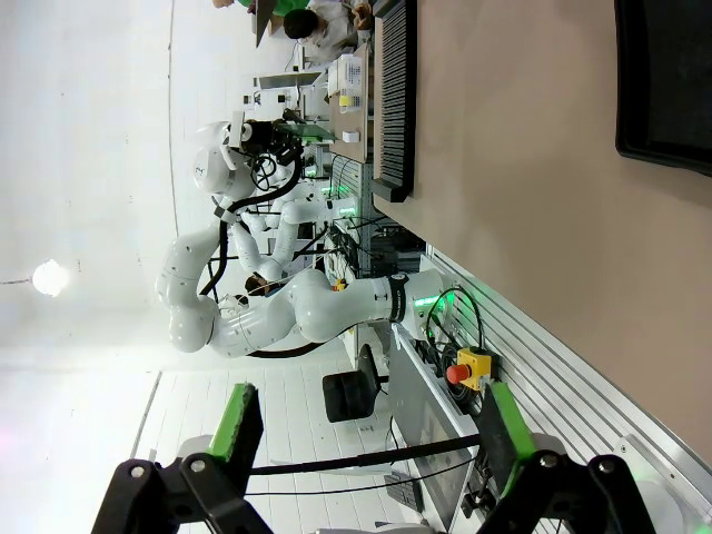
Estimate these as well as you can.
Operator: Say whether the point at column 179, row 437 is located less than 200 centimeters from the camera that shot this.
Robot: no
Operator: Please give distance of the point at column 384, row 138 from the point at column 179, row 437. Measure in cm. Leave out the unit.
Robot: 322.0
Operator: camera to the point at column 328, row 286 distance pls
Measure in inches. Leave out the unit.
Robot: 40.6
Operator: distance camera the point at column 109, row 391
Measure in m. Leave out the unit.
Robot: 3.507
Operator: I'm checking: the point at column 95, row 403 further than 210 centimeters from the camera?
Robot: yes
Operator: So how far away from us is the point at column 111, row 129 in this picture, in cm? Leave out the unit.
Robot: 418.8
